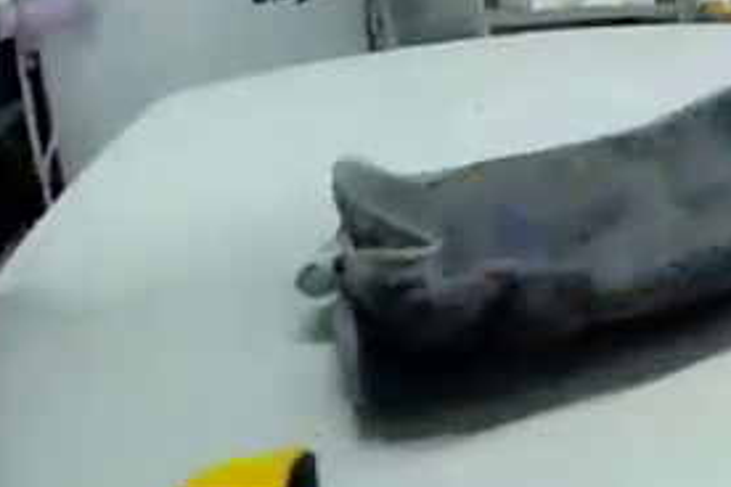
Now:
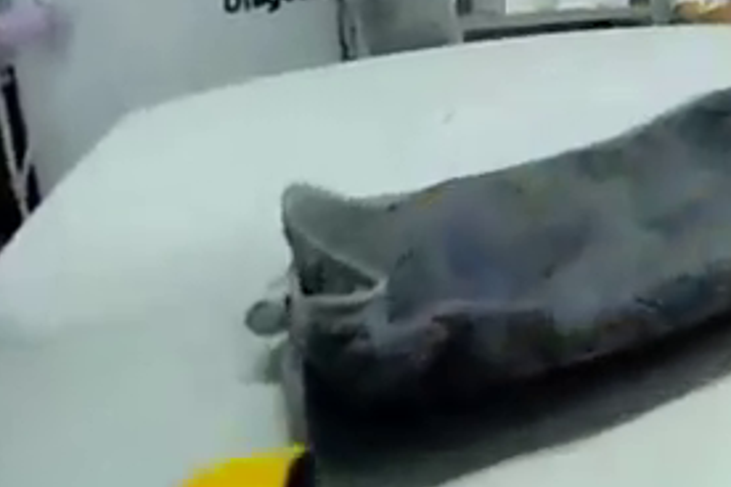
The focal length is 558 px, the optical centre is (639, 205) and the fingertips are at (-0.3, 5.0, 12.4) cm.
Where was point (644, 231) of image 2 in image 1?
[676, 207]
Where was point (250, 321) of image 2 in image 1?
[300, 282]
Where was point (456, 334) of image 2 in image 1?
[504, 290]
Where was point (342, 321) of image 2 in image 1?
[400, 273]
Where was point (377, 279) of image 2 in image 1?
[430, 239]
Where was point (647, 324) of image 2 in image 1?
[680, 288]
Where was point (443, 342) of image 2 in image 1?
[493, 296]
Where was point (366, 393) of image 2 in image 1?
[422, 340]
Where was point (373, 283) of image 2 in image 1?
[426, 243]
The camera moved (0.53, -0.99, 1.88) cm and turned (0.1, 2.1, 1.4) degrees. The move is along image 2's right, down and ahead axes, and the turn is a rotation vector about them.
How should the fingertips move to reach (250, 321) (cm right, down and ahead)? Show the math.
Match in image 1: (300, 282)
Lens distortion: too large to triangulate
Depth: about 19.0 cm
Right of the camera: about -16.5 cm
Down from the camera: about 4.9 cm
From the fingertips = (right, down, depth) - fingertips = (-16.5, 4.9, 19.0) - (-0.3, 5.0, 12.4) = (-16.2, -0.1, 6.6) cm
Between the fingers? no
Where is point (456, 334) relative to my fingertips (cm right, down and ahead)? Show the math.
Match in image 1: (504, 290)
Lens distortion: too large to triangulate
Depth: about 16.4 cm
Right of the camera: about -5.7 cm
Down from the camera: about 4.0 cm
From the fingertips = (right, down, depth) - fingertips = (-5.7, 4.0, 16.4) - (-0.3, 5.0, 12.4) = (-5.4, -1.0, 4.0) cm
Between the fingers? no
